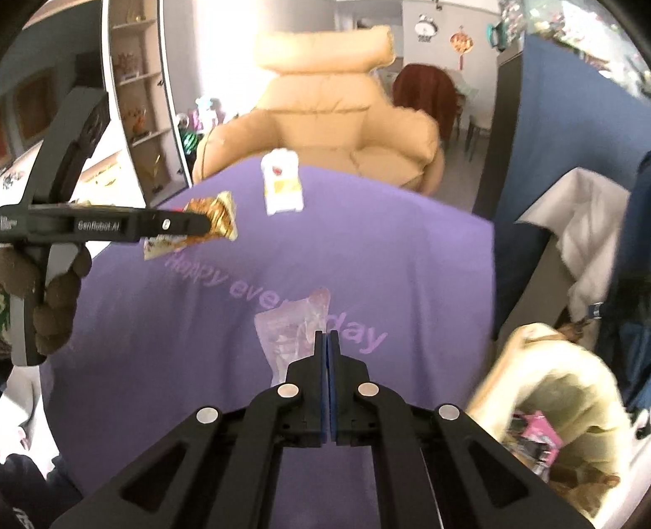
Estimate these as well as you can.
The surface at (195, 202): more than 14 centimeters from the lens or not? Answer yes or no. yes
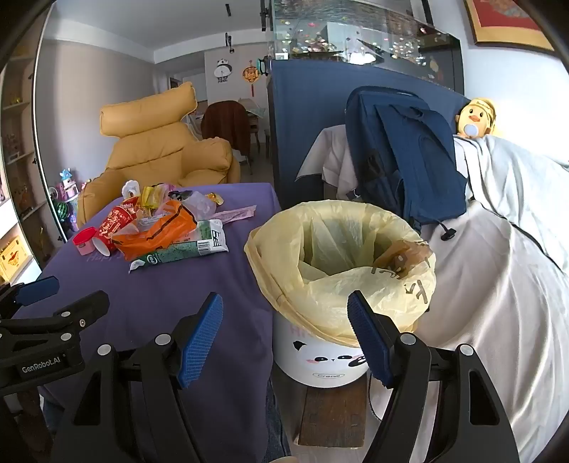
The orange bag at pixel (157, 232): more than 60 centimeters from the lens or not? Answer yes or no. no
